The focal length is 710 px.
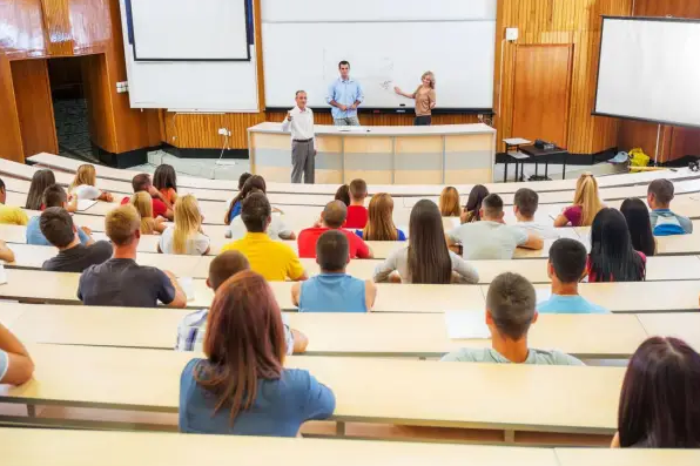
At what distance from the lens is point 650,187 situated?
5.13m

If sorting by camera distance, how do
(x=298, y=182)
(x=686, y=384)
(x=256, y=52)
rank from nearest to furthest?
(x=686, y=384), (x=298, y=182), (x=256, y=52)

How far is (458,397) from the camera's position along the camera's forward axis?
2.26 metres

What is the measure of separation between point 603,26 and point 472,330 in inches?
318

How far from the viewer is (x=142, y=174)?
6.25m

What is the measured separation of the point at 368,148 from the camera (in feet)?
29.6

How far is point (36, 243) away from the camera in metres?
4.94

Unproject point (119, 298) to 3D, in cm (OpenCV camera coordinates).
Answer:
(-110, 31, 336)

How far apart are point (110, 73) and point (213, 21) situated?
1.77 meters

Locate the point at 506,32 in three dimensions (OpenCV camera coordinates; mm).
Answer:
(2233, -2861, 10091)

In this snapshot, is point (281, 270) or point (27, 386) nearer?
point (27, 386)

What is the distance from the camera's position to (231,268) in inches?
109

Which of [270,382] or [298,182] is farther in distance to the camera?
[298,182]

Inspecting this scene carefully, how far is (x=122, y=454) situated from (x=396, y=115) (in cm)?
904

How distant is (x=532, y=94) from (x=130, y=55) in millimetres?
6033

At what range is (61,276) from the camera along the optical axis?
152 inches

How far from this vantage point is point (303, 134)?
8717mm

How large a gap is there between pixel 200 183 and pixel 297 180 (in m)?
1.32

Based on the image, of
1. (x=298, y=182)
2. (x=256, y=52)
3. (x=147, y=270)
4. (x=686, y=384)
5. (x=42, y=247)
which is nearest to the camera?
(x=686, y=384)

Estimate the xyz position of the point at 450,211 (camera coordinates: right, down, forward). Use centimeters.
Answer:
(81, -17, 571)

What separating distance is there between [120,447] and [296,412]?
0.49 m

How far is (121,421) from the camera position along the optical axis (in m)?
2.58

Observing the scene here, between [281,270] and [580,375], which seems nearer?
[580,375]
